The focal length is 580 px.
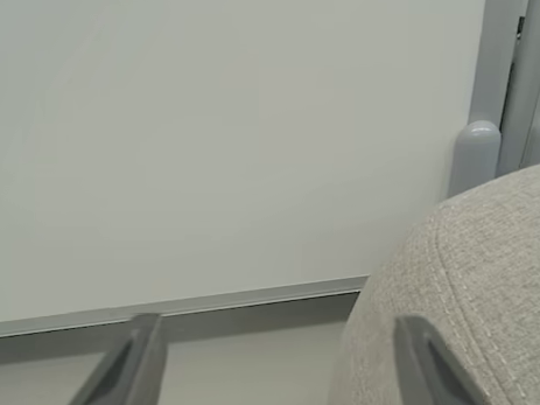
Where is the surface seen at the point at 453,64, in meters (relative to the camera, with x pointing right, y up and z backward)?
(0.145, 0.107, -0.476)

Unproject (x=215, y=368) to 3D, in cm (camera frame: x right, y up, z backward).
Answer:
(-5.8, -17.5, -58.8)

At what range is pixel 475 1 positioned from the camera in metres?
0.452

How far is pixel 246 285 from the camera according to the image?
0.568 m

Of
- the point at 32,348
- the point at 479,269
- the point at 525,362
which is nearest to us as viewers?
the point at 525,362

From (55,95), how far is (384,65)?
256mm

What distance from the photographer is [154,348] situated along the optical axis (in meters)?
0.097

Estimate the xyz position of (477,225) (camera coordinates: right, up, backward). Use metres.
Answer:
(0.080, -0.009, -0.223)

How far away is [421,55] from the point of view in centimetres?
46.8

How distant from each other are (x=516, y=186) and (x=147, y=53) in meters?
0.300

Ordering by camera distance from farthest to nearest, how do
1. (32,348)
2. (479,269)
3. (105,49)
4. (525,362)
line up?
1. (32,348)
2. (105,49)
3. (479,269)
4. (525,362)

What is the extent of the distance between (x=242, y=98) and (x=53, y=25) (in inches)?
5.80

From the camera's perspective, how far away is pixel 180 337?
0.629 metres

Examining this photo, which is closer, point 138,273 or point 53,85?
point 53,85

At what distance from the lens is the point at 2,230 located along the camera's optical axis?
506 millimetres

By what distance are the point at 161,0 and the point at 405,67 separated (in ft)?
0.631

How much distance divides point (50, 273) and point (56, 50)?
8.29 inches

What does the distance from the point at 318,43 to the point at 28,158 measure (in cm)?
25.0

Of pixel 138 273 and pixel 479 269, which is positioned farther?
pixel 138 273

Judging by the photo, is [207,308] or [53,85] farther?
[207,308]

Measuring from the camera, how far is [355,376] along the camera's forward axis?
9.35 inches

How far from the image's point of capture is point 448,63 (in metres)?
0.474

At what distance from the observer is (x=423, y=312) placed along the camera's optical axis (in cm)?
20.7
